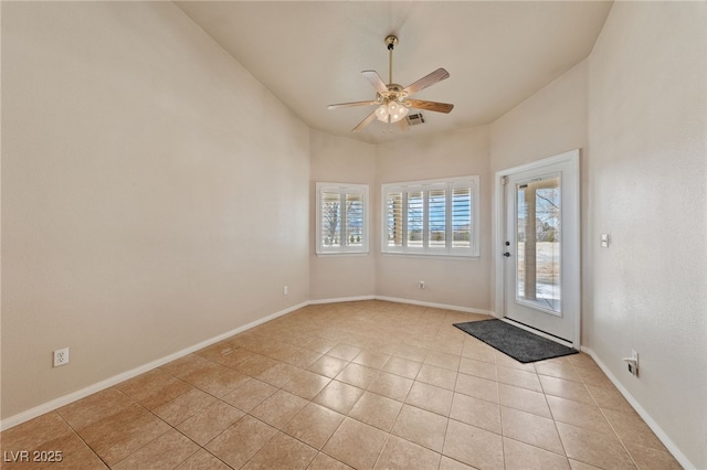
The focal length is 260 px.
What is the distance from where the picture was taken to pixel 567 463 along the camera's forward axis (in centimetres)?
140

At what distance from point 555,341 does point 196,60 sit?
496 cm

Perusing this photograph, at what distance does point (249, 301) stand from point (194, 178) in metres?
1.63

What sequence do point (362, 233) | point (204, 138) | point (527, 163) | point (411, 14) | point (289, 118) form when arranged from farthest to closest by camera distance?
1. point (362, 233)
2. point (289, 118)
3. point (527, 163)
4. point (204, 138)
5. point (411, 14)

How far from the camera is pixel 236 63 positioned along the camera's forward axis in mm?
3090

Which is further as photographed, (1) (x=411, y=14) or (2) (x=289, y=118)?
(2) (x=289, y=118)

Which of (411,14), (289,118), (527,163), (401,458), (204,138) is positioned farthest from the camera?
(289,118)

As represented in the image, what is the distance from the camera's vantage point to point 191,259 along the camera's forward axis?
8.69 ft

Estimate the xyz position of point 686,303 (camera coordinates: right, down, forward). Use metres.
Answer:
(1.80, 0.37, 1.39)

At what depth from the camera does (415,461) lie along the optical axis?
1.41 m

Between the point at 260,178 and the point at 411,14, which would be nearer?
the point at 411,14

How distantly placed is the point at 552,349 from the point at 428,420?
1.99 m

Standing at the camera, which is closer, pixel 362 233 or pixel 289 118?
pixel 289 118

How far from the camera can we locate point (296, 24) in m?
2.36

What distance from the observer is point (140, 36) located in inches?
86.0

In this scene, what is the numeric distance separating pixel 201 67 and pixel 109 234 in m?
1.89

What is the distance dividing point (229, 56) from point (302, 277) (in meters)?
3.17

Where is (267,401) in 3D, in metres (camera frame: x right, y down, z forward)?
(-0.64, 1.23, 1.92)

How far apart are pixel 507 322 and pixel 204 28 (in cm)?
509

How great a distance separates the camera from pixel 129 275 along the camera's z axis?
7.08 feet

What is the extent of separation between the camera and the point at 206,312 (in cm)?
281

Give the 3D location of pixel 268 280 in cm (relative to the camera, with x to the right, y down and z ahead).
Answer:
(-120, 65, 368)

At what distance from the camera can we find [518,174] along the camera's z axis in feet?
11.6
